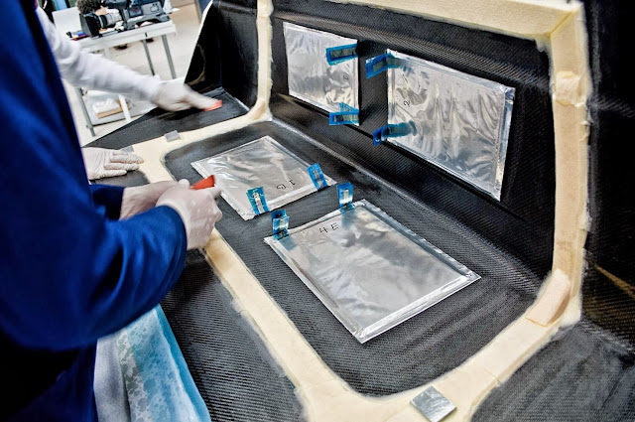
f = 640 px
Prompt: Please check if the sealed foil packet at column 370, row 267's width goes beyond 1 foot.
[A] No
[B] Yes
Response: A

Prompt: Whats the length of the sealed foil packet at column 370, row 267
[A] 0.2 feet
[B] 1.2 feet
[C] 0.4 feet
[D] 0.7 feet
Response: B

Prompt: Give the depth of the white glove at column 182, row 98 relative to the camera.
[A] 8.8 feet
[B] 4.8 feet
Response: B

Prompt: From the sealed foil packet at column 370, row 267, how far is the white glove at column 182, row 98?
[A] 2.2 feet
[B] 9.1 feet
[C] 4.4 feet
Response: A

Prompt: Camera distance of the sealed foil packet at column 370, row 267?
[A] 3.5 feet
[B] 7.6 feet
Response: A

